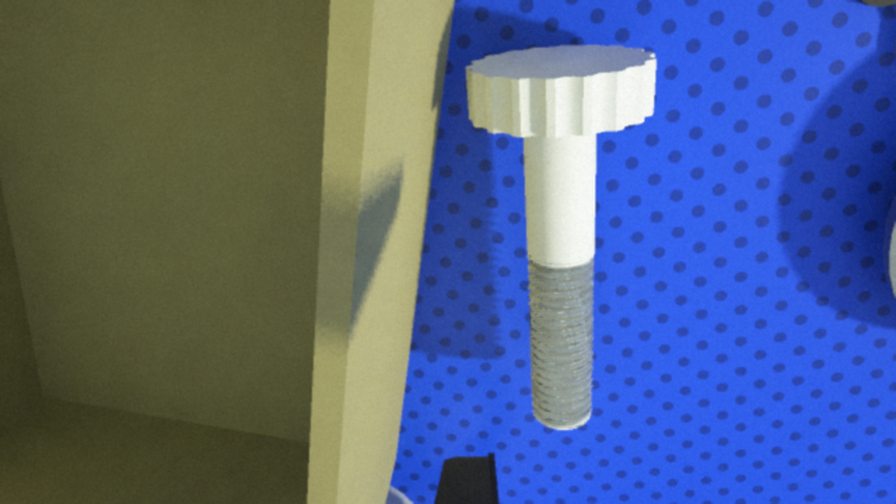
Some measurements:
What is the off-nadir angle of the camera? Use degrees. 27
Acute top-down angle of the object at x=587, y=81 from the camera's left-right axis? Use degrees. 85
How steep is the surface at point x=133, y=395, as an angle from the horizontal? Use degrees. 0
